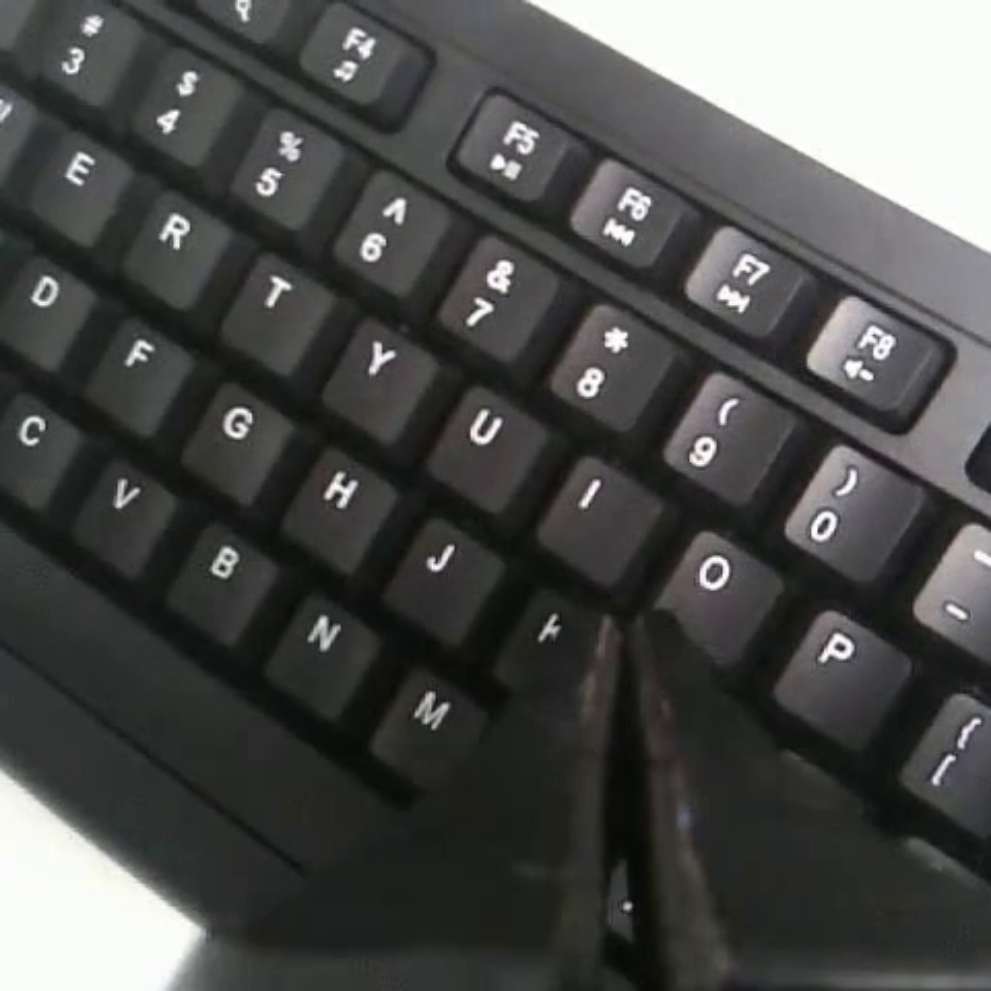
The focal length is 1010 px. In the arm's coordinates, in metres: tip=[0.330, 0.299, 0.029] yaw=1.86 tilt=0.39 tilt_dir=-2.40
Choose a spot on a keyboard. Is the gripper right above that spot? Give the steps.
Keyboard: pixel (385, 356)
Where the gripper would land: (643, 701)
Error right in the image ≈ -0.039 m
Error up in the image ≈ 0.047 m
Image right, in the arm's axes = (cos(yaw), sin(yaw)) = (cos(1.86), sin(1.86)) = (-0.285, 0.958)
Image up, in the arm's axes = (-sin(yaw), cos(yaw)) = (-0.958, -0.285)
Move = error right × image right + error up × image up = -0.039 × (-0.285, 0.958) + 0.047 × (-0.958, -0.285) = (-0.034, -0.051) m
Target = tip + move = (0.330, 0.299) + (-0.034, -0.051) = (0.296, 0.248) m
Length of the move = √((-0.034)² + (-0.051)²) = 0.061 m
Lined up (within 0.02 m)? 0.061 ≥ 0.02, so no
